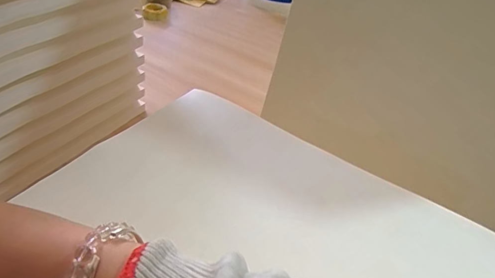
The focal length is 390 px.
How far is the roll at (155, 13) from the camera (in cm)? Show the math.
Endpoints: (142, 12), (167, 12)
Actual span: about 6.9 cm
Span in the image = 167 - 142 = 25 px
Distance from the camera = focal length * actual span / span in the image = 390 * 6.9 / 25 = 107.6 cm
